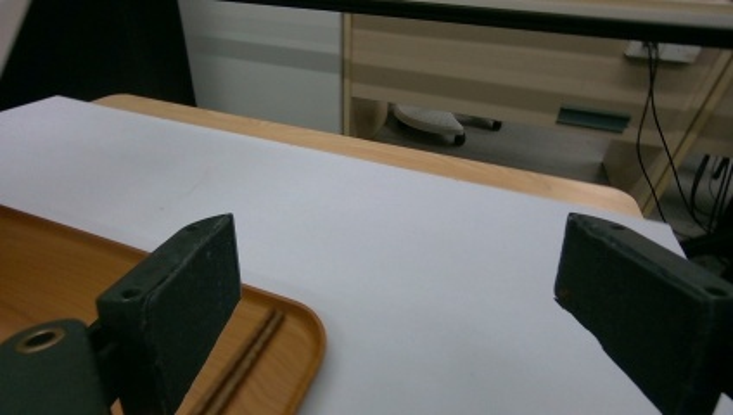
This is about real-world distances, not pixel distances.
Operator: Tell me the distance between the spot at pixel (493,57) and the spot at pixel (671,274).
Robot: 132.4 cm.
Operator: Camera-to-spot at pixel (656,116) range?
Robot: 114.0 cm.
Operator: Range to the spot at pixel (158,327)?
Robot: 6.3 cm.
Operator: What distance separates the spot at pixel (315,73) from the camera?
Robot: 146.2 cm.
Operator: What depth does the camera see the spot at pixel (543,284) at?
Robot: 27.7 cm.
Operator: Give me the depth of the spot at pixel (493,57).
Robot: 123.2 cm.
Operator: Next: the spot at pixel (671,274) or the spot at pixel (222,106), which is closer to the camera?
Robot: The spot at pixel (671,274).
